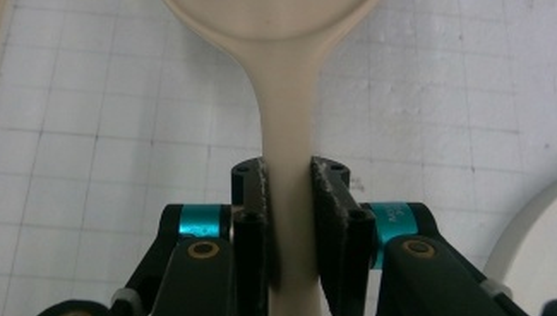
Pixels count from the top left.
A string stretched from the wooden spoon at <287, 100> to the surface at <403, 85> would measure 101 millimetres.
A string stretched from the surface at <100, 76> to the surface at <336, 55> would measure 108 millimetres.
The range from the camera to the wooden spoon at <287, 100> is 99 millimetres.
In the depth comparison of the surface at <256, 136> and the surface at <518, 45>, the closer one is the surface at <256, 136>.
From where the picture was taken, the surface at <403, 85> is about 181 millimetres away.
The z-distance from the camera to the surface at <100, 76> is 160 millimetres.
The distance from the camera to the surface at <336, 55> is 180 millimetres.
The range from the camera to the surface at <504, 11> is 202 millimetres.
